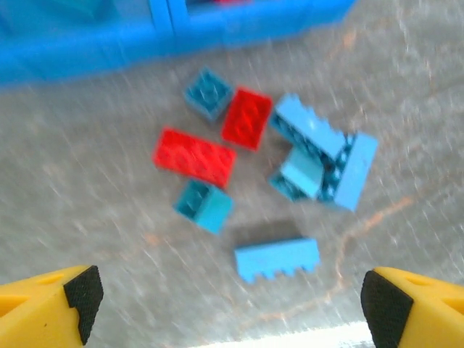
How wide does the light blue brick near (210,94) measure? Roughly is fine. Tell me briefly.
The breadth of the light blue brick near (210,94) is about 35 mm.
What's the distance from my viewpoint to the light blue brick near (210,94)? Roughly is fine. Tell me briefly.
The depth of the light blue brick near (210,94) is 243 mm.
